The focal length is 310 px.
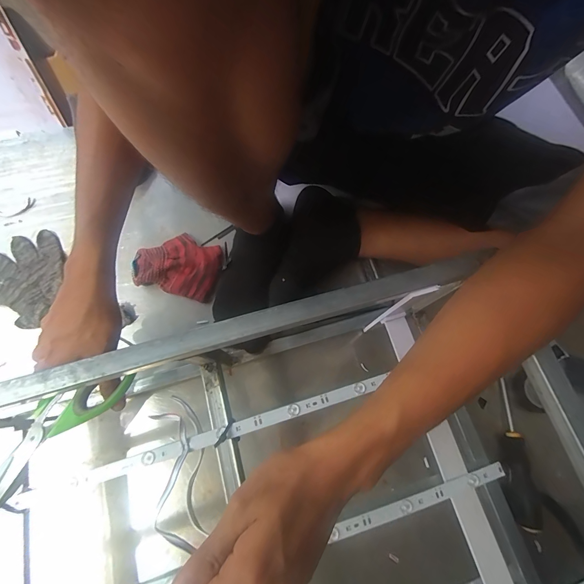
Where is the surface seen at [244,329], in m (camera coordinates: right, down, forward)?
(-0.041, 0.033, 0.274)

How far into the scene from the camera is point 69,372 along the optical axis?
25.9cm

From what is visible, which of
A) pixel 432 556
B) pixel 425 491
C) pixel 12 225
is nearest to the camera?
pixel 425 491

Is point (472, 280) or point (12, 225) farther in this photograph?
point (12, 225)

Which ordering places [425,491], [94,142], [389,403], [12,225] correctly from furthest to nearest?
1. [12,225]
2. [425,491]
3. [94,142]
4. [389,403]

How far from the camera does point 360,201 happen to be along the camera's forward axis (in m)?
0.473

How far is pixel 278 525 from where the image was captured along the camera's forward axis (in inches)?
7.65

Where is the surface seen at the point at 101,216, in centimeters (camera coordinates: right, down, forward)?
(-17.5, -6.9, 29.1)

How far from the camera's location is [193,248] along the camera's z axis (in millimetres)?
496

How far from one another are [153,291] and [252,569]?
400 millimetres

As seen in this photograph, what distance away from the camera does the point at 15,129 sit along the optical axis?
1.100 meters

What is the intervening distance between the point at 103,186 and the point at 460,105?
0.316 meters

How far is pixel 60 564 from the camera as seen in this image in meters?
0.403

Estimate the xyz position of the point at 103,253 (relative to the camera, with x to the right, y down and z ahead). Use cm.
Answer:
(-17.5, -3.6, 29.6)

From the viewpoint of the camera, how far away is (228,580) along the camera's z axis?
7.22 inches

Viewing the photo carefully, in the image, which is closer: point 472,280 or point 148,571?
point 472,280

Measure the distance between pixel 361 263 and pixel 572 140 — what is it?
51.2 cm

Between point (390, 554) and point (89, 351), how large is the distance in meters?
0.426

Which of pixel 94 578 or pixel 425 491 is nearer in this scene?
pixel 425 491

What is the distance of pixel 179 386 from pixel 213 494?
0.470 feet

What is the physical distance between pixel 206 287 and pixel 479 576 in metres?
0.462

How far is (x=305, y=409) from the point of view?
1.120 ft

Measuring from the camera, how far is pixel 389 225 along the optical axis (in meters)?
0.471
